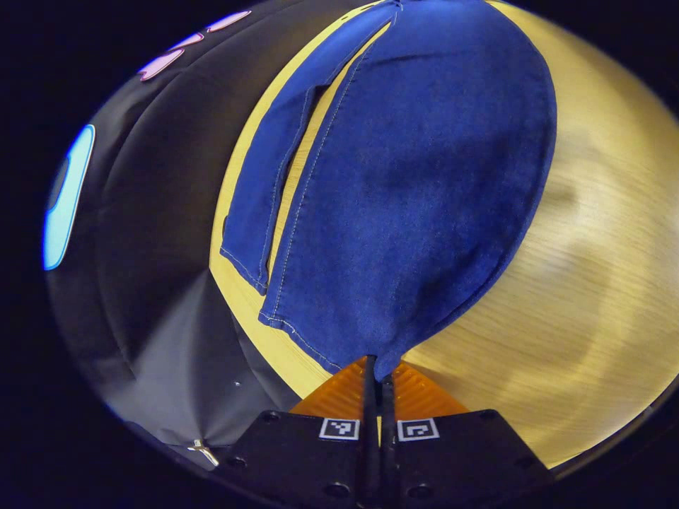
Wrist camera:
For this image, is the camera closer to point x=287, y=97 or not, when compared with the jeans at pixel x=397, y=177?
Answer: no
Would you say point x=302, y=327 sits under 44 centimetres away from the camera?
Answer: yes
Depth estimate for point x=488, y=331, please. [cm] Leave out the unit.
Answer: 9.2
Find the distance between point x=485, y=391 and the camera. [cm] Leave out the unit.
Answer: 8.7
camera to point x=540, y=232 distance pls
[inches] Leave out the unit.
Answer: 2.9
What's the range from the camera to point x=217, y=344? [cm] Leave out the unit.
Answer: 45.3
